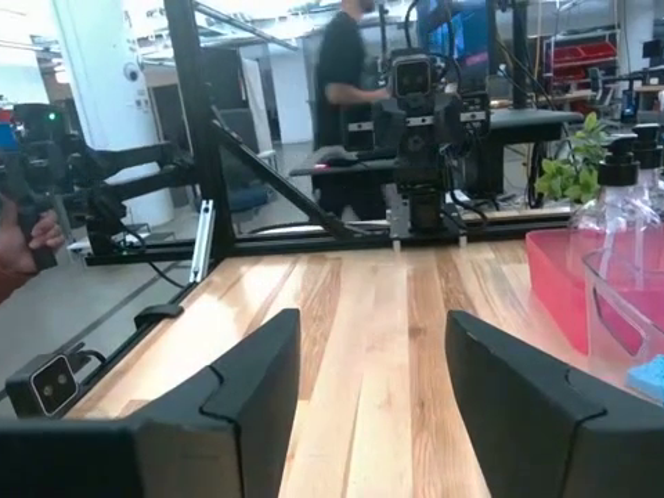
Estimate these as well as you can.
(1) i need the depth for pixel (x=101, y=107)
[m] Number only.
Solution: 3.15
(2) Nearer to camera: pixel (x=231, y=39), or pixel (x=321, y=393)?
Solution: pixel (x=321, y=393)
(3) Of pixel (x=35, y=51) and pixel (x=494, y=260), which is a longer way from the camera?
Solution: pixel (x=35, y=51)
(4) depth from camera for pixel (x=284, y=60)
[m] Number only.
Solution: 3.77
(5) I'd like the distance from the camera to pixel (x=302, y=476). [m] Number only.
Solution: 0.28
